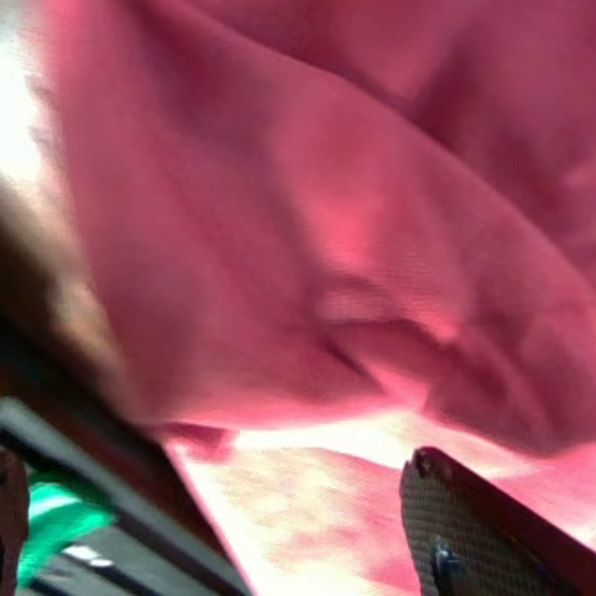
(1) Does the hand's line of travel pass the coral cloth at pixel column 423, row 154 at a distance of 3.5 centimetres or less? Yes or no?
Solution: no
